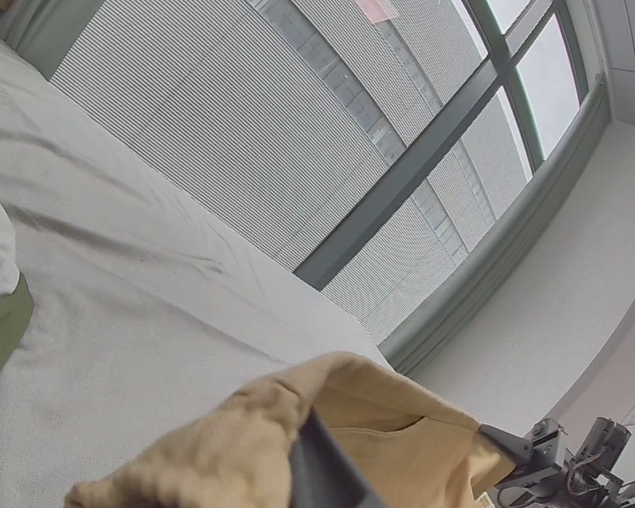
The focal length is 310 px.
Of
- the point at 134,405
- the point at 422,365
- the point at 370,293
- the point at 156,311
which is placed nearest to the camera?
the point at 134,405

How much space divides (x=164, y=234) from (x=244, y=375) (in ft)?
1.049

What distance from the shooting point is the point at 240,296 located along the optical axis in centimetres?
62.7

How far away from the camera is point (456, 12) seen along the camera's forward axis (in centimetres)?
122.8

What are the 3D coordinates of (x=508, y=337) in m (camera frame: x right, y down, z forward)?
(1.179, 0.515, 1.751)

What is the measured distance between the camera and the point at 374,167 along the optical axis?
140.7 cm

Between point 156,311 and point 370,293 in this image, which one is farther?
point 370,293

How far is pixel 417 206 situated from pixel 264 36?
1.025 meters

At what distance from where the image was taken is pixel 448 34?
1.263 metres

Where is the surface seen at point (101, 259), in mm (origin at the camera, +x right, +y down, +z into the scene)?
(-271, 11, 329)

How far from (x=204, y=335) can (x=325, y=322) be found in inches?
27.20

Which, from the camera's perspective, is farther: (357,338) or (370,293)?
(370,293)

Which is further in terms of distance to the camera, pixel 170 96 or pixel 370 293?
pixel 370 293

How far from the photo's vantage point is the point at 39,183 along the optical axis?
30.6 centimetres

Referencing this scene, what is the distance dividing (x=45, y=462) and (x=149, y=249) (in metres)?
0.366

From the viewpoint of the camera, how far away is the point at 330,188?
1.351 m

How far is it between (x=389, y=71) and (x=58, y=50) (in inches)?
50.33

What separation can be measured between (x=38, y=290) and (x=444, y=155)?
1.555m

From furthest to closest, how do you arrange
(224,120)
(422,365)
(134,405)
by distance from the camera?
(422,365) → (224,120) → (134,405)

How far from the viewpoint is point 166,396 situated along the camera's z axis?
0.268 metres

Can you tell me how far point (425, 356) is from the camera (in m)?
1.863

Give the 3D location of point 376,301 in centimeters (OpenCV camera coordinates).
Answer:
(32.3, 25.6, 167.0)

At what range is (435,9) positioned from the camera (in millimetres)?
1172
